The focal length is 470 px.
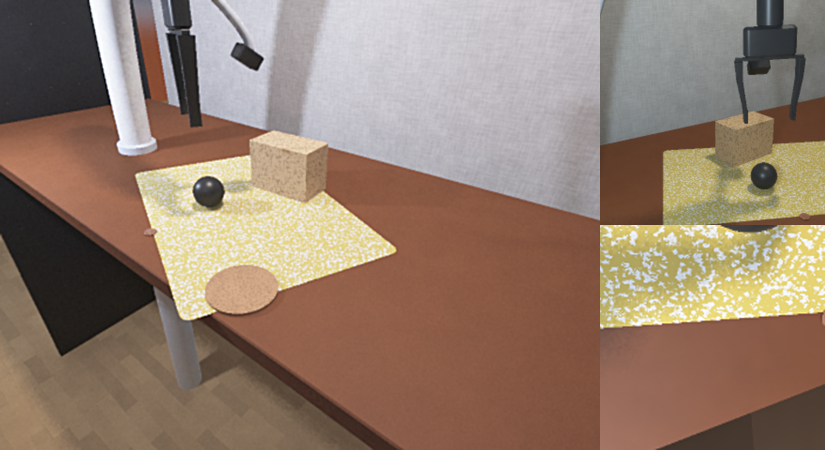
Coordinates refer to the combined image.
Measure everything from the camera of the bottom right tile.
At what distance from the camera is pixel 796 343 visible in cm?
31.1

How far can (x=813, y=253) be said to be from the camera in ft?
0.868

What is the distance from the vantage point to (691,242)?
0.264 m

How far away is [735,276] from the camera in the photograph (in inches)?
10.92

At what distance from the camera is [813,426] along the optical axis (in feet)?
2.457
